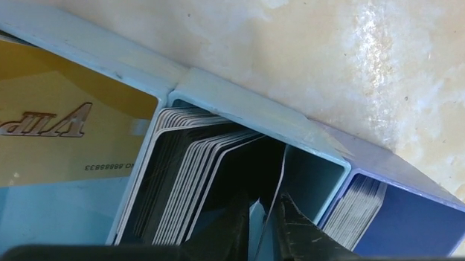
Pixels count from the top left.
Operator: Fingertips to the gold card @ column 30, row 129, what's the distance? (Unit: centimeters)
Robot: 9.3
